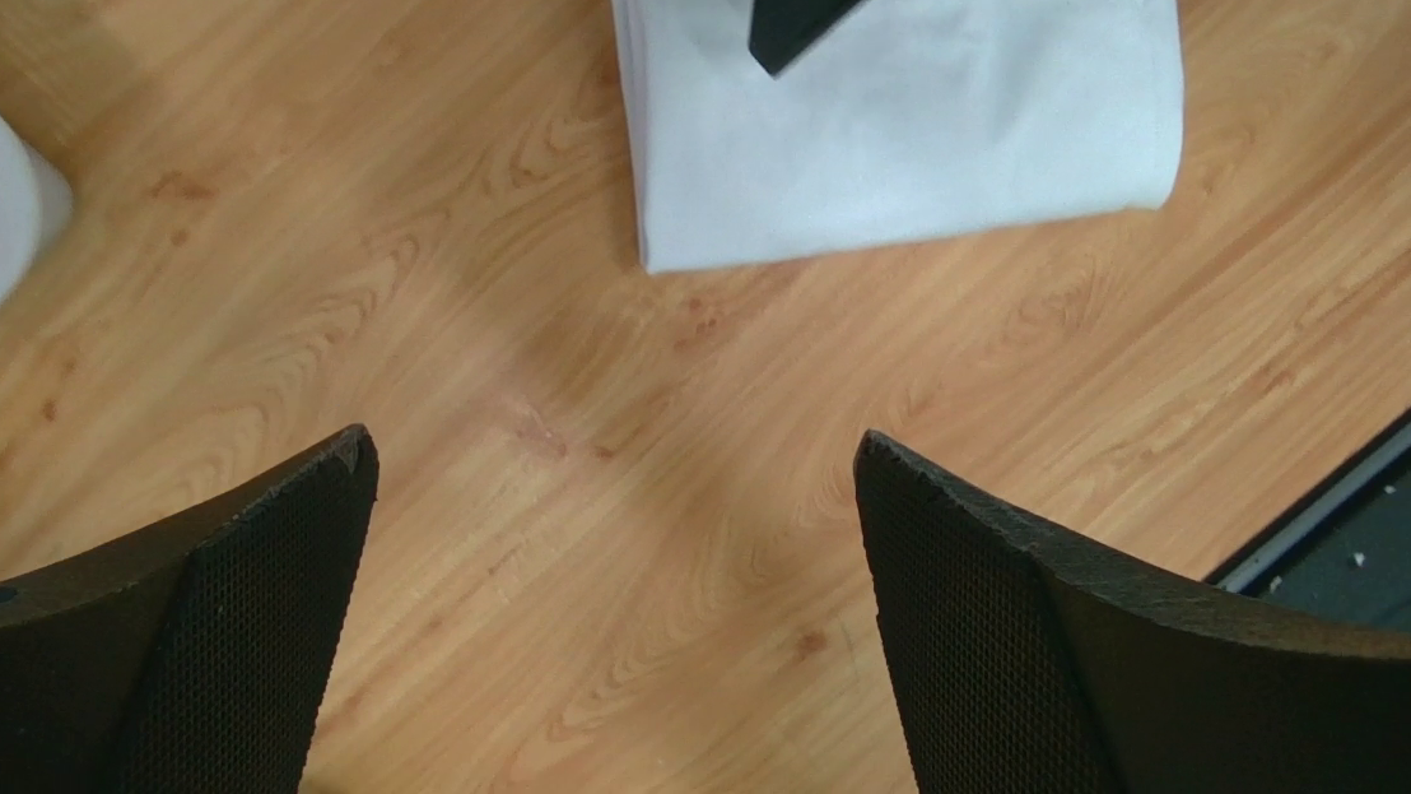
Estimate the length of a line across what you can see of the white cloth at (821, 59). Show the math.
True span ≈ 22.2 cm
Endpoints: (622, 73), (1179, 35)
Apparent span = sqrt((1179 - 622)^2 + (73 - 35)^2) = 558 px
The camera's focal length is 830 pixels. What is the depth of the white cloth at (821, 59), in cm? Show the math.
Distance = focal length * true span / apparent span = 830 * 22.2 / 558 = 33.0 cm
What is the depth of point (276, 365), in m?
0.36
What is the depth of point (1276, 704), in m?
0.05
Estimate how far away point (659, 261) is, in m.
0.34
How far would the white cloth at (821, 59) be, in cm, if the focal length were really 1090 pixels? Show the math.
Distance = focal length * true span / apparent span = 1090 * 22.2 / 558 = 43.4 cm
